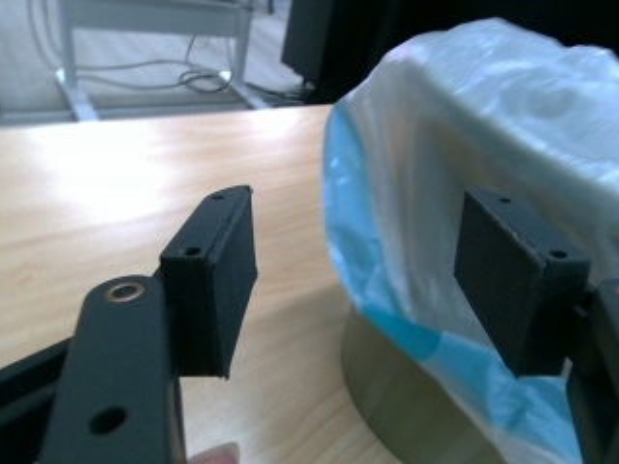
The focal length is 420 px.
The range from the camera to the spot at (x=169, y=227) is 35 cm.
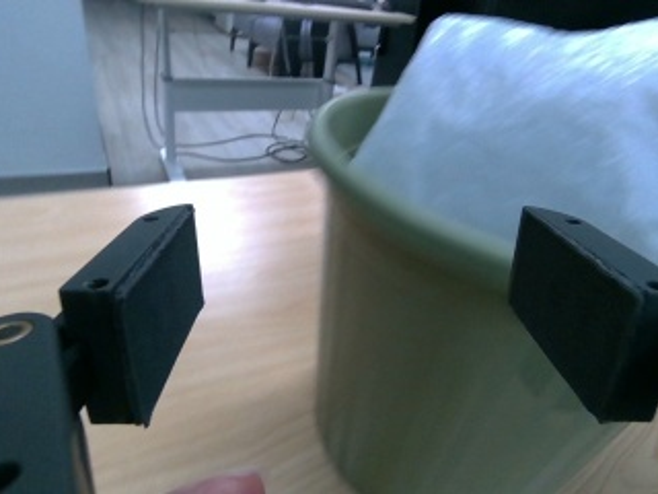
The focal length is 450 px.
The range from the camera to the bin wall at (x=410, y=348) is 18 cm.
